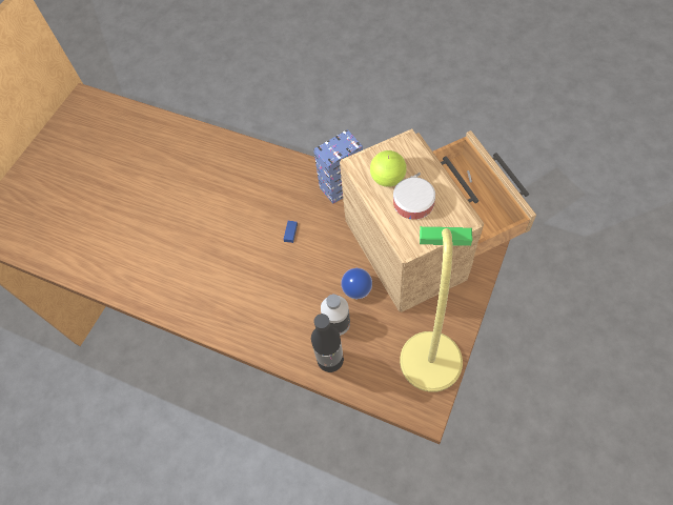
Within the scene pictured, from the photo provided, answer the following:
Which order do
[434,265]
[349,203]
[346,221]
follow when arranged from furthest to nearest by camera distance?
1. [346,221]
2. [349,203]
3. [434,265]

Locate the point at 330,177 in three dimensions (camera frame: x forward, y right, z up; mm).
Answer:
(1480, -14, 180)

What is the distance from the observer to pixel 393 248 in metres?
1.230

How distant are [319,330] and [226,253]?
442mm

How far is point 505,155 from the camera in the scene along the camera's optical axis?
2.577 metres

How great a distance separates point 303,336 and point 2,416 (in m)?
1.398

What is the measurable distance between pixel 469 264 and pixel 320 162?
0.425 metres

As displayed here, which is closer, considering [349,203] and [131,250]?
[349,203]

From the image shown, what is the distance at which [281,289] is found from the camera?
58.17 inches

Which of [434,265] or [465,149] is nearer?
[434,265]

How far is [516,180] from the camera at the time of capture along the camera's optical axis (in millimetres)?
1428

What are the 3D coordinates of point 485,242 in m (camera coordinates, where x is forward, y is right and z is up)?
(1.349, 0.324, 0.022)

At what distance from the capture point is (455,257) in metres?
1.308

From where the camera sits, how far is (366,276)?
4.626ft

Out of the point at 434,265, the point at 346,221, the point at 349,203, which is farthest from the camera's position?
the point at 346,221

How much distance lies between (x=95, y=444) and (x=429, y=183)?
5.089 ft

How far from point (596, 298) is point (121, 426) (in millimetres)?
1750

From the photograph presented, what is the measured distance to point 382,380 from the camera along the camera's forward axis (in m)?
1.358

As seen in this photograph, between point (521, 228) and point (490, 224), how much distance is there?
7.2cm

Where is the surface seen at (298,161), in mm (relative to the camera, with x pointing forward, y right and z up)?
(1653, -103, 243)

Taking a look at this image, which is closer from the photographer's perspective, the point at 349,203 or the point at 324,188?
the point at 349,203

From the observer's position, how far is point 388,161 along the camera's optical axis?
124.6 centimetres

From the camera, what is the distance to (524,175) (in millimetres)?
2525
